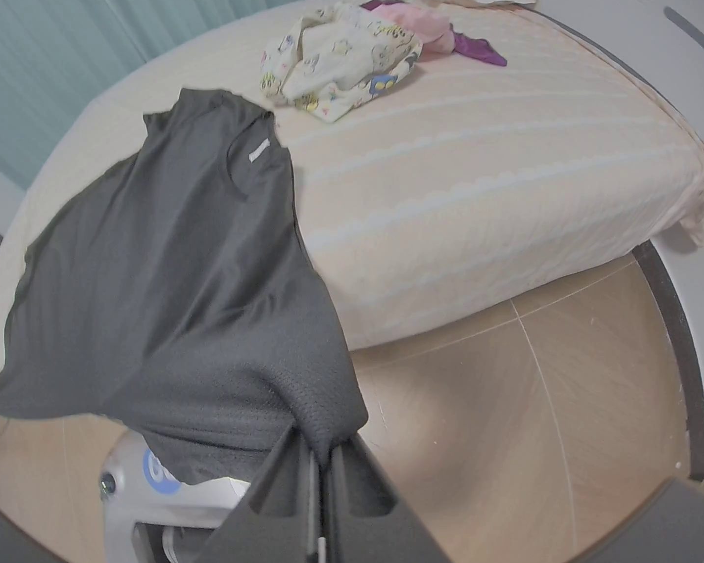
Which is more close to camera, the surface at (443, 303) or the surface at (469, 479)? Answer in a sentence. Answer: That's the surface at (443, 303).
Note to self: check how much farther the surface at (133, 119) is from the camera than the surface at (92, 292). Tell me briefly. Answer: About 0.195 m further away.
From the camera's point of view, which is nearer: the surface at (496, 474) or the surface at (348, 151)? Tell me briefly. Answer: Going with the surface at (348, 151).
